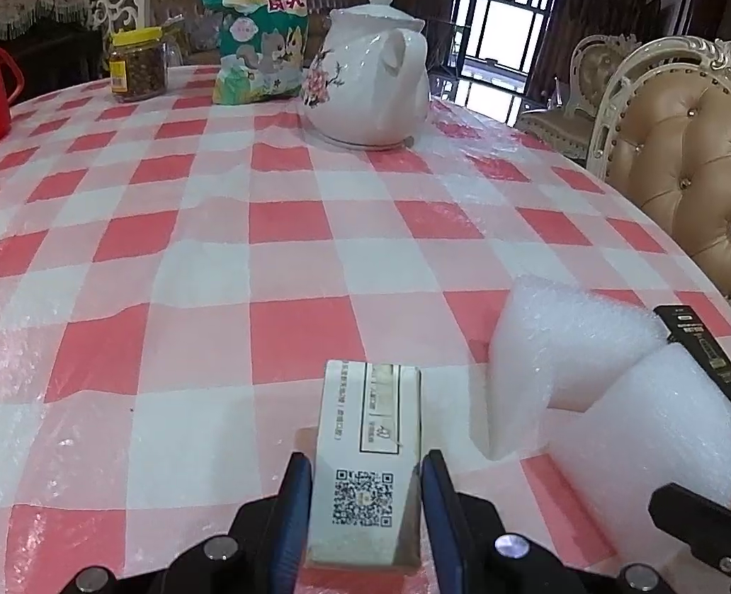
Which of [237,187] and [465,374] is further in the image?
[237,187]

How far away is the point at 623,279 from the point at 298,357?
0.265m

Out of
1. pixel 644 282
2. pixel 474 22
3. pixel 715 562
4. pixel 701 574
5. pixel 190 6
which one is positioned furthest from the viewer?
pixel 474 22

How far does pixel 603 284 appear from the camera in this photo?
29.8 centimetres

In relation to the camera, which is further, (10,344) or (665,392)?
(10,344)

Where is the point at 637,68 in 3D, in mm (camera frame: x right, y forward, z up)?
(517, 642, 467)

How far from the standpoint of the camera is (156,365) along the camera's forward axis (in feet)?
0.633

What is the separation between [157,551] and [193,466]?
39 millimetres

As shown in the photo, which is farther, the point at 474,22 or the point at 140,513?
the point at 474,22

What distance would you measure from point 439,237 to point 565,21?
16.168ft

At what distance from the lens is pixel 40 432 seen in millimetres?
154

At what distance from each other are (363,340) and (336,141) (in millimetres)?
272

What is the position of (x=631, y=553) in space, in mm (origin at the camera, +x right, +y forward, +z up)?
(109, 129, -99)

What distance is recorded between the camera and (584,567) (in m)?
0.137

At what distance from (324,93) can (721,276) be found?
60.3 cm

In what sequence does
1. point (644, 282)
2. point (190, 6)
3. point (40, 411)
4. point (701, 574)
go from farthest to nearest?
point (190, 6) > point (644, 282) > point (40, 411) > point (701, 574)

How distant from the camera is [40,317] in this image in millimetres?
208

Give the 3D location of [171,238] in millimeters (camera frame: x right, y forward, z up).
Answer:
(-131, 274, 43)

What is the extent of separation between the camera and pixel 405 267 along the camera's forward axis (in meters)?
0.274

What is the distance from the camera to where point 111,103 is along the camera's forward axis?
539 millimetres

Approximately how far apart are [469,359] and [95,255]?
0.808 ft

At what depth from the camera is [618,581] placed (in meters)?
0.057

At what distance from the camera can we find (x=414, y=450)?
0.407ft
